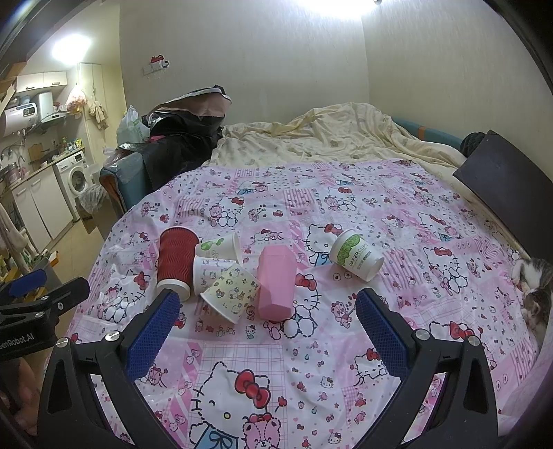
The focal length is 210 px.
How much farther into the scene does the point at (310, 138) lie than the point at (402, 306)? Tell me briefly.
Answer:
The point at (310, 138) is 97.8 centimetres farther back.
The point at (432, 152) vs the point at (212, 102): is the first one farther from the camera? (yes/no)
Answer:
No.
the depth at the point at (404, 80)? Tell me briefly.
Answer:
93.8 centimetres from the camera.
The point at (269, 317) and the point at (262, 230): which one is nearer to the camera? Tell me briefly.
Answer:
Going with the point at (269, 317).
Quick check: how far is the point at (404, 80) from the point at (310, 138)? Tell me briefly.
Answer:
They're about 83.5 centimetres apart.
